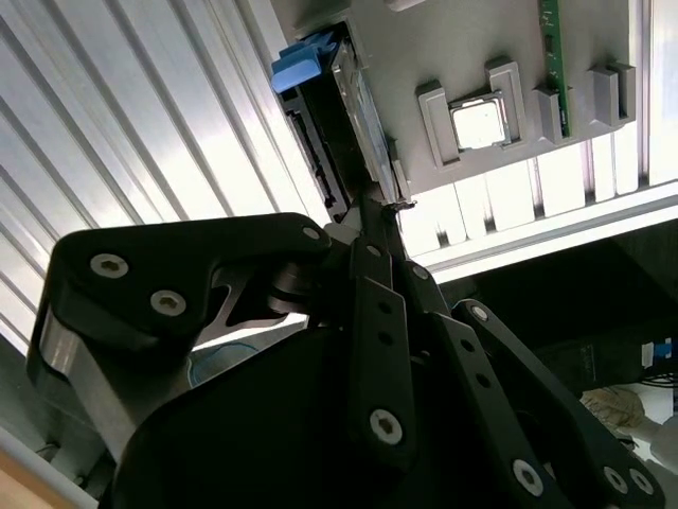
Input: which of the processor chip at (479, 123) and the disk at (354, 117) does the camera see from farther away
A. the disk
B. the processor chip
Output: B
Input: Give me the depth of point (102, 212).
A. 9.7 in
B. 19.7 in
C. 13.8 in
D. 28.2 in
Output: C
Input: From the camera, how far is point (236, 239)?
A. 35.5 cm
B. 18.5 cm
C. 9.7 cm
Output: C
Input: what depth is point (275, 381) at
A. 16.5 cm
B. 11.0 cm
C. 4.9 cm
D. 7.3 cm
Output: D
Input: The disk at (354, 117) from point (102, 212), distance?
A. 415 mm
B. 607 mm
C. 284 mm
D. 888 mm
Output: C
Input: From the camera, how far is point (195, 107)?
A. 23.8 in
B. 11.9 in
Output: B
